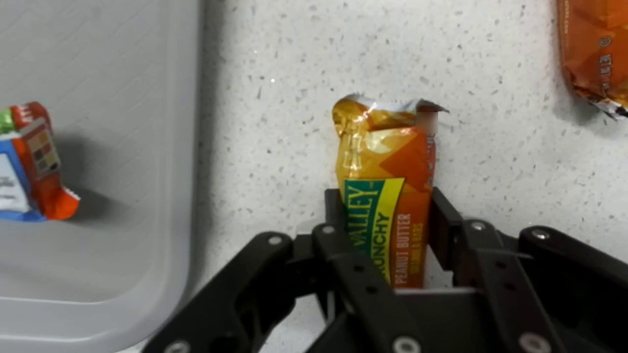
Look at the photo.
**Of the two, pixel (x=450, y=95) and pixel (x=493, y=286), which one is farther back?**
Pixel (x=450, y=95) is the farther one.

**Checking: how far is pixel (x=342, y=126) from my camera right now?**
The camera is 147 millimeters from pixel (x=342, y=126).

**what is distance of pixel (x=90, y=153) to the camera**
Roughly 160 millimeters from the viewpoint.

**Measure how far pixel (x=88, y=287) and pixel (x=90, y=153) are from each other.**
Just about 69 millimeters.

